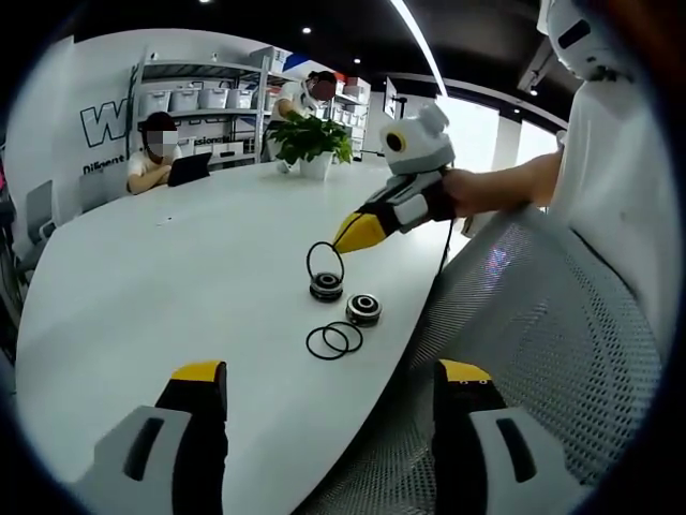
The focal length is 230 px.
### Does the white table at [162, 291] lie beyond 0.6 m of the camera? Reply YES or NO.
NO

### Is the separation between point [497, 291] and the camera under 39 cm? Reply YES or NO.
YES

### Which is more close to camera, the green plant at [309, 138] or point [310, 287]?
point [310, 287]

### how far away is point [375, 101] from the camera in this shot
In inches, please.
192.6 in

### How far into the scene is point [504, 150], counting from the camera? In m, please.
3.907 m

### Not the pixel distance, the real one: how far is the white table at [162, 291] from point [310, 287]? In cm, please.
21.9 cm

